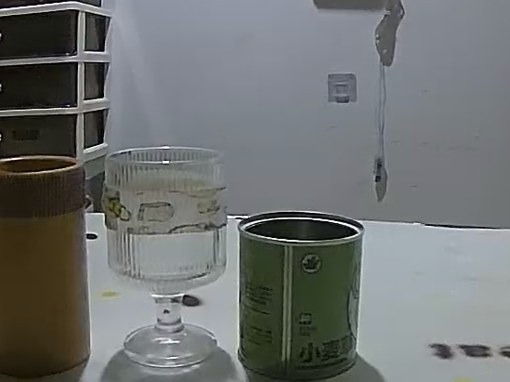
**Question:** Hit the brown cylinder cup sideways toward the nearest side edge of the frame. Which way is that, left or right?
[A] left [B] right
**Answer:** [A]

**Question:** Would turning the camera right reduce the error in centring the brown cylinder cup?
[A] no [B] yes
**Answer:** [A]

